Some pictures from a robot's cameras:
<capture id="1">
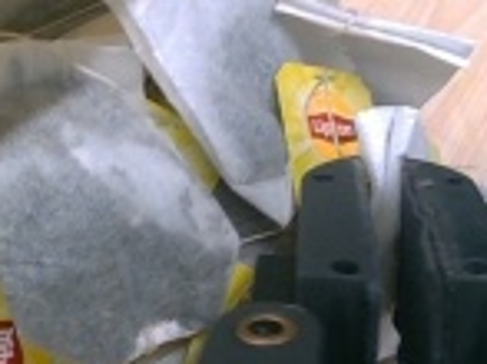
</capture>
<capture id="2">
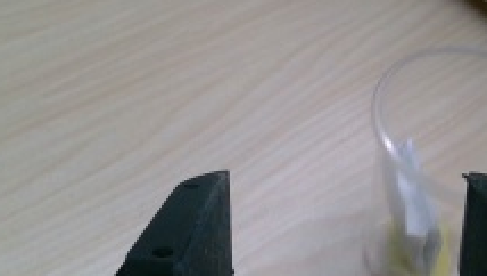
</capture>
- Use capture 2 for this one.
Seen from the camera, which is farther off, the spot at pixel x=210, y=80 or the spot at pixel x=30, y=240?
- It would be the spot at pixel x=210, y=80.
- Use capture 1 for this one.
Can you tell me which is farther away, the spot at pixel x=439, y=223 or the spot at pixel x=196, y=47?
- Looks like the spot at pixel x=196, y=47.
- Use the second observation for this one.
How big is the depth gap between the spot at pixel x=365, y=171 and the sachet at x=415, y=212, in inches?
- by 3.2 inches
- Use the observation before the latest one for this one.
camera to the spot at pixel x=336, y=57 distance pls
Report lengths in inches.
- 5.9 inches or so.
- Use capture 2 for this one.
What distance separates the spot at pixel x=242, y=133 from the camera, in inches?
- The depth is 11.0 inches.
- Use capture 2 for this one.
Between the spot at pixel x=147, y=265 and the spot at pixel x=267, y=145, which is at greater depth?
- The farther one is the spot at pixel x=267, y=145.
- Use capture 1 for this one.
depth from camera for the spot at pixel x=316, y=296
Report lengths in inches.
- Roughly 3.1 inches from the viewpoint.
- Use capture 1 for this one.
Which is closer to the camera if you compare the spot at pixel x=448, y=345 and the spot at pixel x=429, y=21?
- The nearer one is the spot at pixel x=448, y=345.
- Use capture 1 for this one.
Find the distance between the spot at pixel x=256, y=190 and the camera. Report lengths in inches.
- Close to 5.1 inches.
